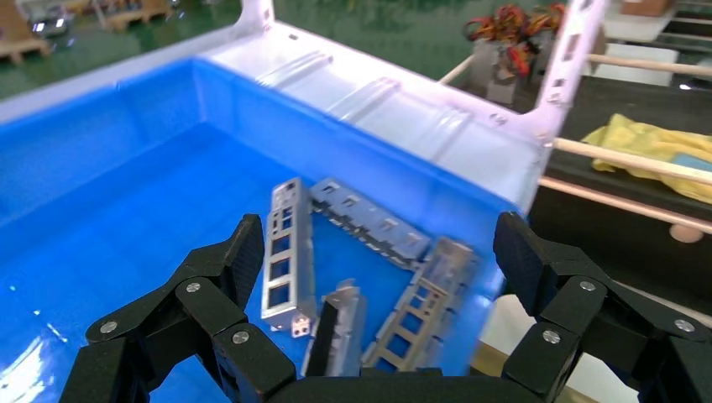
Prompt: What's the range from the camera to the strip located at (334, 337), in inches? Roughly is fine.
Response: Approx. 9 inches.

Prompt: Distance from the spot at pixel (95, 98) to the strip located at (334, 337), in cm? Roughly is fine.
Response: Approx. 28 centimetres.

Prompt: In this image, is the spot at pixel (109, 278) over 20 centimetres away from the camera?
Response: Yes.

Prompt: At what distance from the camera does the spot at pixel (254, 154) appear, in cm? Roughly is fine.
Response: Approx. 38 centimetres.

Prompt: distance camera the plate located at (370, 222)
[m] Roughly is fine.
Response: Approx. 0.31 metres.

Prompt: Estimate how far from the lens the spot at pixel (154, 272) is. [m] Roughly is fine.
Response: Approx. 0.27 metres.

